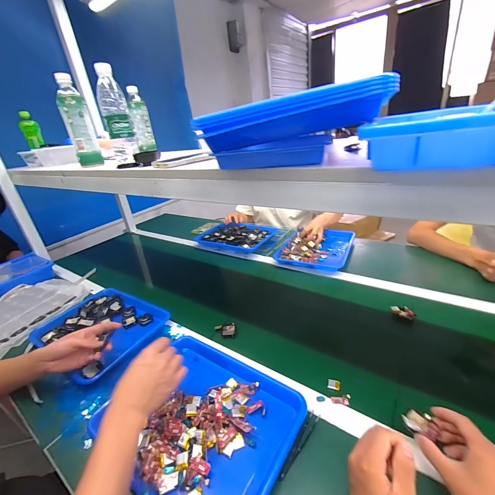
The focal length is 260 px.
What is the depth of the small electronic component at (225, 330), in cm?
67.2
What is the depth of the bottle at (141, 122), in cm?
91.7
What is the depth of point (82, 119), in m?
0.661
